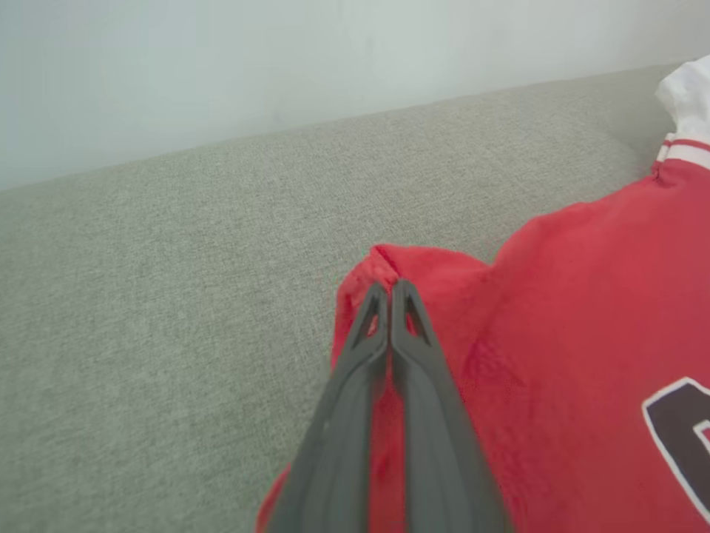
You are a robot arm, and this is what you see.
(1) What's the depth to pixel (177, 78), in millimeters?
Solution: ~363 mm.
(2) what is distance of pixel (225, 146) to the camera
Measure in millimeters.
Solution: ~255 mm.
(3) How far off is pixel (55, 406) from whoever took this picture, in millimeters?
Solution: ~134 mm.
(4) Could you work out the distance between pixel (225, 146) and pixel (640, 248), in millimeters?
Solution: ~262 mm.
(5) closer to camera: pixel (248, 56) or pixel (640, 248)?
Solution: Pixel (640, 248).
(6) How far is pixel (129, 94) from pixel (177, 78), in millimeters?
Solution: ~47 mm.
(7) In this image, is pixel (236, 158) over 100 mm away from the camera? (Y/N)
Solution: Y.
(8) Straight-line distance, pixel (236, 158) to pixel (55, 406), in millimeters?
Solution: ~167 mm.
